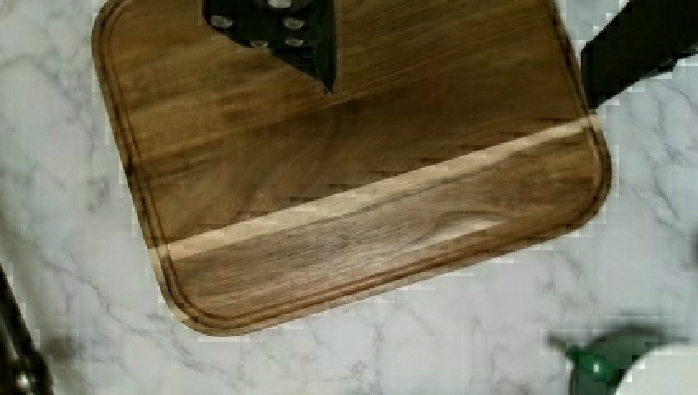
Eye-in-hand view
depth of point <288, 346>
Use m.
0.427 meters
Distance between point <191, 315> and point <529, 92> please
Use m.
0.337 meters
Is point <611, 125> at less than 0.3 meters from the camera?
No
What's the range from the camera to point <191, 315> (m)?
0.411 meters
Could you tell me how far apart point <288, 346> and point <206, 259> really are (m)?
0.100 meters
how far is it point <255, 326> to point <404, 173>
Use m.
0.175 meters
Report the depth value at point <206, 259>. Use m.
0.416 meters
